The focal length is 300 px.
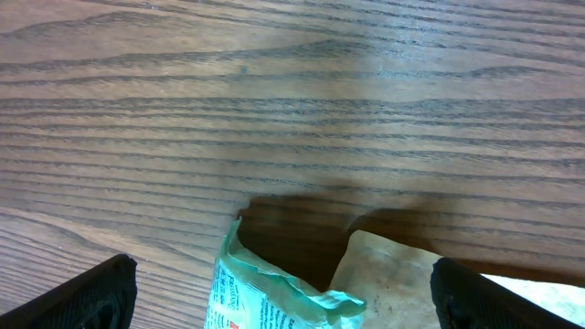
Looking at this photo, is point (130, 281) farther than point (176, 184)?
No

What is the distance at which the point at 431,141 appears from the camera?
133 mm

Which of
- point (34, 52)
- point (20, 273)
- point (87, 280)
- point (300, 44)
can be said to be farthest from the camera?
point (20, 273)

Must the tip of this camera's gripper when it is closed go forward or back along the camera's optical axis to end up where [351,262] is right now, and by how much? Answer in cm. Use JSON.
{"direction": "forward", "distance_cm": 4.3}

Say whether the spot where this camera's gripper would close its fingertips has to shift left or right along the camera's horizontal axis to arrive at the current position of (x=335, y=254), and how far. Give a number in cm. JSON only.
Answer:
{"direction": "right", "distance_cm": 2.4}

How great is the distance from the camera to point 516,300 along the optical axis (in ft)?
0.215

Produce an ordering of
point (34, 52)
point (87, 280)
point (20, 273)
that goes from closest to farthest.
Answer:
point (87, 280), point (34, 52), point (20, 273)

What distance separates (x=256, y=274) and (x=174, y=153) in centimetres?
7.5

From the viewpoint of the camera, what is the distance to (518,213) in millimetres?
135

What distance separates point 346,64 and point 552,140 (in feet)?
0.307

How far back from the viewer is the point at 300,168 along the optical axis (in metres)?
0.146

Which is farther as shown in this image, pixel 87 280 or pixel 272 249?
pixel 272 249

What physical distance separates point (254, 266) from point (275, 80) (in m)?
0.084

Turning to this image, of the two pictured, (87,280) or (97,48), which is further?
(97,48)

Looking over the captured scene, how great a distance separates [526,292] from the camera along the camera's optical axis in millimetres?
127

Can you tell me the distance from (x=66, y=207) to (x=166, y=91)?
0.098 meters

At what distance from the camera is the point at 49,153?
0.542 feet

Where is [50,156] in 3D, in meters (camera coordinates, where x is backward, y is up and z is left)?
(-0.166, 0.004, 0.135)

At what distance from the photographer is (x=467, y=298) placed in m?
0.076

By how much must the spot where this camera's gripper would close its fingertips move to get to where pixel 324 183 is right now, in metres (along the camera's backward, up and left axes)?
(-0.051, 0.025, -0.017)

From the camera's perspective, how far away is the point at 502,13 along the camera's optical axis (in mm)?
117

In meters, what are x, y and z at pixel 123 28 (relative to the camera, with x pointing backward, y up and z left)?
(-0.141, 0.064, 0.080)

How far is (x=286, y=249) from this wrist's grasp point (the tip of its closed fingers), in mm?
64

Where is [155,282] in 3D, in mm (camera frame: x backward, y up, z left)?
(-178, -72, 81)

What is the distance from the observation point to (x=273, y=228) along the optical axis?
156mm

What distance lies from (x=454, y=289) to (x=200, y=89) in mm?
129

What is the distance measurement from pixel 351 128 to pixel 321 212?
0.045 meters
